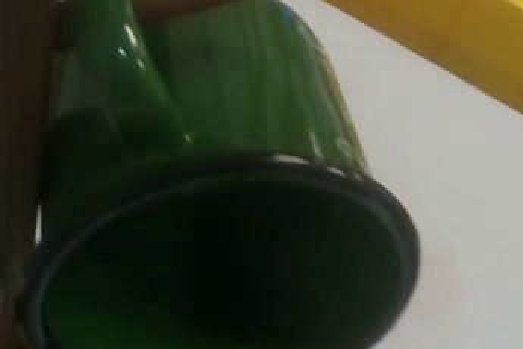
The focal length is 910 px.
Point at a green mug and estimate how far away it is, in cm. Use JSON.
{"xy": [223, 232], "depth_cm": 25.8}
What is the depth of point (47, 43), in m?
0.170
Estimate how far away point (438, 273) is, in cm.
53.2
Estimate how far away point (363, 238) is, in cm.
22.1
